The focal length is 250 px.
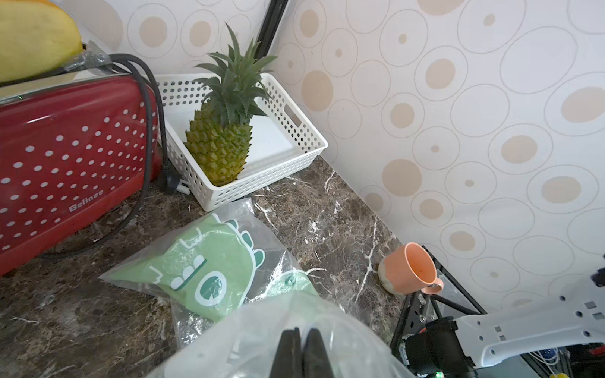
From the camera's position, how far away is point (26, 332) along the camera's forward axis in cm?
26.6

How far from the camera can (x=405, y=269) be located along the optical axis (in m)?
0.51

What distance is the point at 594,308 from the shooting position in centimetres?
27.1

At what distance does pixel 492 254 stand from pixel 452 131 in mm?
316

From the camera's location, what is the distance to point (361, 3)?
0.60 m

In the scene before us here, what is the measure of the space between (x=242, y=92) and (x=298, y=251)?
0.978 feet

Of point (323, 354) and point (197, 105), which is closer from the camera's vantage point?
point (323, 354)

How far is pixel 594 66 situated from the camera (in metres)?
0.44

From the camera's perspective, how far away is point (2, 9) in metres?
0.21

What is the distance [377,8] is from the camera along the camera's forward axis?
1.933 feet

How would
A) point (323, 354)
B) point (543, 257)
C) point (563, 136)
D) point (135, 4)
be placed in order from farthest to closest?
point (543, 257) → point (563, 136) → point (135, 4) → point (323, 354)

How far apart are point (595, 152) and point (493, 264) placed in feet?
1.00

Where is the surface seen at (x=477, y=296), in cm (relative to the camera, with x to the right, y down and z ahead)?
(49.1, 28.5, 69.8)

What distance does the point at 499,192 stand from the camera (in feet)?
1.91

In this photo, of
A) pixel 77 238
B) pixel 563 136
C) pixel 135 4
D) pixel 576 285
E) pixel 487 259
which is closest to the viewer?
pixel 576 285

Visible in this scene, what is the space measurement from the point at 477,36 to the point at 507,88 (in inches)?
4.52

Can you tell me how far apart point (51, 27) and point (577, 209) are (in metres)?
0.87

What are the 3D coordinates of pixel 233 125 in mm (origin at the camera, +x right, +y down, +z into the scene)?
(-109, -92, 398)

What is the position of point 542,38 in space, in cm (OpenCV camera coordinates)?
(43.1, -25.2, 46.5)

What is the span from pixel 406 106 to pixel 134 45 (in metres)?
0.61

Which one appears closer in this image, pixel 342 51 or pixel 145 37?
pixel 145 37

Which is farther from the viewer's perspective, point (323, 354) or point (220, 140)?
point (220, 140)

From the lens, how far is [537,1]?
0.45m
